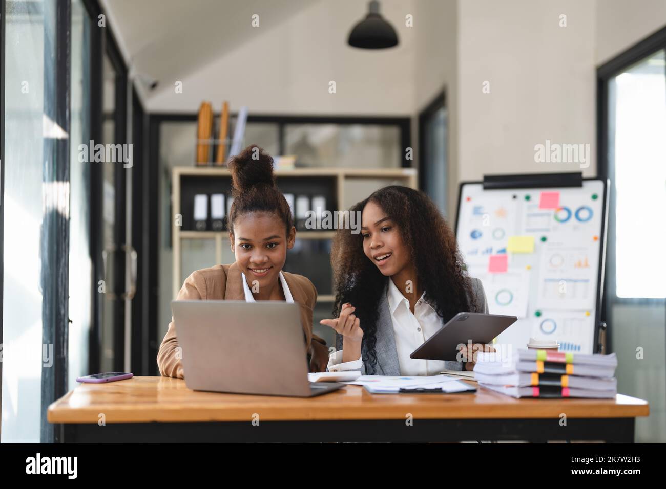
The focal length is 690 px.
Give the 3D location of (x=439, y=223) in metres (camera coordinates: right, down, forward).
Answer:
(0.36, -0.07, 2.32)

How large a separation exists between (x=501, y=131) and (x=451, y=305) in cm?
221

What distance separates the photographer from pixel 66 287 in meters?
2.67

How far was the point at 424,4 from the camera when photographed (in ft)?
17.0

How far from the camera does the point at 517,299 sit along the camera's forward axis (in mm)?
3244

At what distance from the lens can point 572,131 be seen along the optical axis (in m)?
4.09

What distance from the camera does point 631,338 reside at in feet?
12.0

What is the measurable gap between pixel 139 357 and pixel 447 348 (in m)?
3.69

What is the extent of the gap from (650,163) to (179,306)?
2836 mm

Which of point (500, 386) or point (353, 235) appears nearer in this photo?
point (500, 386)

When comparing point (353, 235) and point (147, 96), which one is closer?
point (353, 235)

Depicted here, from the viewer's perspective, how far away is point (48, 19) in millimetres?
2527

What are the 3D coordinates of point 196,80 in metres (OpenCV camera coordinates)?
(-1.06, -1.29, 5.39)

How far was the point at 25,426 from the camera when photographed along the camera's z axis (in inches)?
88.6

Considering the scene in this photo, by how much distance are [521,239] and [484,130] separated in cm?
110

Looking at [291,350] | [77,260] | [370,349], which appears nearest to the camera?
[291,350]

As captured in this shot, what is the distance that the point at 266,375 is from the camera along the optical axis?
148cm

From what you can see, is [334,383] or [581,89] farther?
[581,89]

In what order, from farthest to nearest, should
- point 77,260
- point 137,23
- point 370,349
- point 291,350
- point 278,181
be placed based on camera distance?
point 278,181 → point 137,23 → point 77,260 → point 370,349 → point 291,350

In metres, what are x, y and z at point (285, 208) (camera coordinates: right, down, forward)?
(-0.15, -0.11, 2.12)

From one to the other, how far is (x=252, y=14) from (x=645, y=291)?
309 cm

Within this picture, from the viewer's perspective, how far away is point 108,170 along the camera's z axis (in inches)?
154

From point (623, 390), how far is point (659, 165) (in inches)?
48.0
